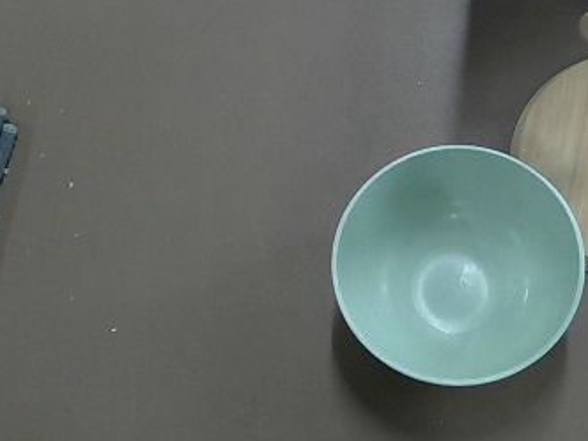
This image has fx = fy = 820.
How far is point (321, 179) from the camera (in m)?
0.516
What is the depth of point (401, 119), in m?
0.527
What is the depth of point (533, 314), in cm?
45.4
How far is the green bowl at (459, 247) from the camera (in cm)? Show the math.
Real size ≈ 13.4 cm
Opposite edges: (332, 265), (583, 265)
Size in pixels = 583 - 332 = 251 px
Depth = focal length · real size / size in pixels = 820 · 13.4 / 251 = 43.8 cm
